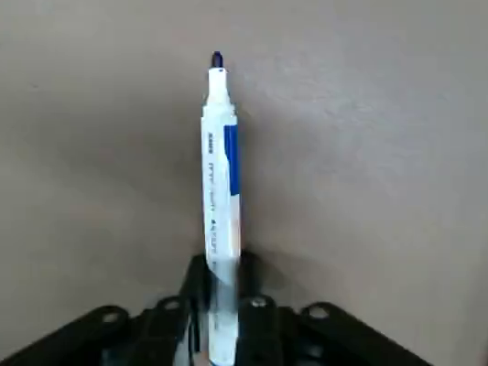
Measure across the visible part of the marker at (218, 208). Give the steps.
Physical size ≈ 1.4 cm
Endpoints: (203, 209), (239, 208)
Apparent size = sqrt((239 - 203)^2 + (209 - 208)^2) = 36 px
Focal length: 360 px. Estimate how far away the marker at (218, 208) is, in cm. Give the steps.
Distance from the camera = focal length * physical size / apparent size = 360 * 1.4 / 36 = 14.0 cm
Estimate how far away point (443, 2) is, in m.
0.147
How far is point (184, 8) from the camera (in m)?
0.148
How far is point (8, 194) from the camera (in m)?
0.154
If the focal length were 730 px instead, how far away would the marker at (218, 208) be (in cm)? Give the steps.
Distance from the camera = focal length * physical size / apparent size = 730 * 1.4 / 36 = 28.4 cm
